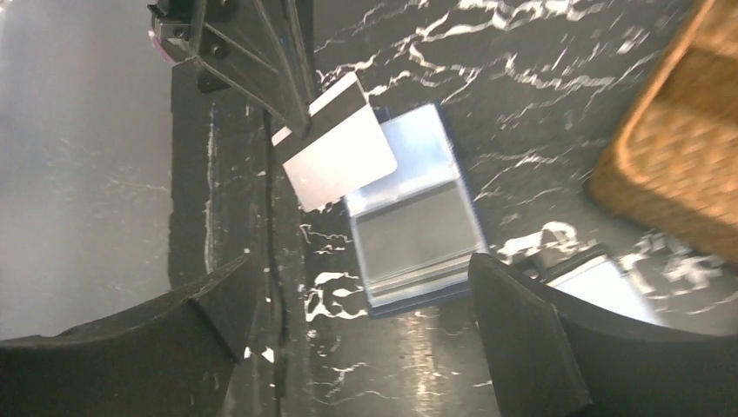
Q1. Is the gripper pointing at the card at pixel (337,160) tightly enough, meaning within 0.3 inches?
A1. No.

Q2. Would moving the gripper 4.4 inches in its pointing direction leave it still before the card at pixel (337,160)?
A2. No.

